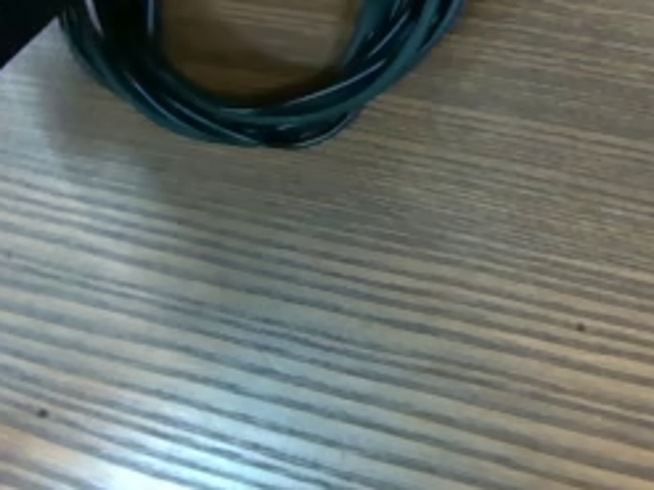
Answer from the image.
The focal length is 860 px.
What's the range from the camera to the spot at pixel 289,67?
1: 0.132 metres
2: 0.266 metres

2

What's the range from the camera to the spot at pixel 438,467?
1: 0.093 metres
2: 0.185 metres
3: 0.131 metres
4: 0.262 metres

4

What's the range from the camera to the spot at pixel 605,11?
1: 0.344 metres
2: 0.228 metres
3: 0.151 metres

2

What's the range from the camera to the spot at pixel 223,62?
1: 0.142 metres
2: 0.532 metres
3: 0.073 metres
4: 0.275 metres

4

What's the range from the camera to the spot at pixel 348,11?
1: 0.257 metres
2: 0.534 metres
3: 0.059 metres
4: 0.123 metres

1

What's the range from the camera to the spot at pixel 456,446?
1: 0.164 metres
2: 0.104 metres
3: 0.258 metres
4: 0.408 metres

3

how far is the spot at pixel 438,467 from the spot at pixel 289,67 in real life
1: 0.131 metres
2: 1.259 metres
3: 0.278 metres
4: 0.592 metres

1

